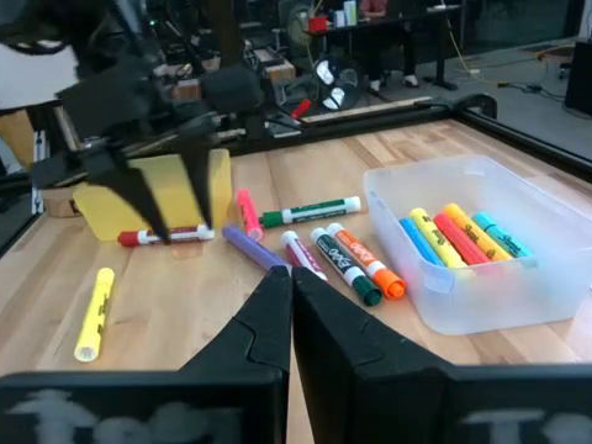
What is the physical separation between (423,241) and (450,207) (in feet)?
0.23

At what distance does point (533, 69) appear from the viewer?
14.525 feet

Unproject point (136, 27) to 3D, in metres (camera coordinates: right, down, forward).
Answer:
(-0.117, -0.142, 0.283)

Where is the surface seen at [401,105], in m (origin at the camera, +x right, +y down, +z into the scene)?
(0.209, -0.234, 0.830)

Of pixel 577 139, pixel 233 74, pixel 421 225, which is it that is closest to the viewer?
pixel 233 74

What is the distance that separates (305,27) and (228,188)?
3.80 metres

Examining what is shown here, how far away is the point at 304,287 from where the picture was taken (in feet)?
0.30

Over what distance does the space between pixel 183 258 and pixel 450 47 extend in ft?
16.84

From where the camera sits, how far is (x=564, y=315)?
0.30 m

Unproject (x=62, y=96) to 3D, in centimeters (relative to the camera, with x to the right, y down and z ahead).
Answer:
(-14.1, -7.5, 23.0)

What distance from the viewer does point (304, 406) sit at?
261 mm

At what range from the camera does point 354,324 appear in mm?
73

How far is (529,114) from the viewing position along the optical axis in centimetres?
340.8

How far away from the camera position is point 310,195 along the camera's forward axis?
55.2 cm

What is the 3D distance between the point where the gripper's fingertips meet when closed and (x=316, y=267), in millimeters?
265

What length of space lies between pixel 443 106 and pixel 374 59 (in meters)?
3.82

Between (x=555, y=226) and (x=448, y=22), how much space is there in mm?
4870

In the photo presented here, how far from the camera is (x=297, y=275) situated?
10.0 cm

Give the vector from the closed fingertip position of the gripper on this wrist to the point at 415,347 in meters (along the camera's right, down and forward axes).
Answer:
(0.019, 0.002, -0.042)

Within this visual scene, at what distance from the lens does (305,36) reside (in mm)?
3922

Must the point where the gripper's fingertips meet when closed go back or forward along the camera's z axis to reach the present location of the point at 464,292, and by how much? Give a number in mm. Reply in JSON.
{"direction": "forward", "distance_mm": 167}

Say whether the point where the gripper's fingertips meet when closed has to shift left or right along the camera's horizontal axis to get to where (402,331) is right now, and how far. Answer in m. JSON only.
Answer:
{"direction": "right", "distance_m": 0.079}

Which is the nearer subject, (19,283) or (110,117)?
(110,117)

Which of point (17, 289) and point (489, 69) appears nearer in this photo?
point (17, 289)

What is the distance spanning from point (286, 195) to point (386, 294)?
25.9 centimetres

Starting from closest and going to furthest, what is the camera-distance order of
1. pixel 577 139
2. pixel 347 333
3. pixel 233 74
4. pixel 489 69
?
pixel 347 333, pixel 233 74, pixel 577 139, pixel 489 69

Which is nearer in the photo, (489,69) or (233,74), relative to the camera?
(233,74)
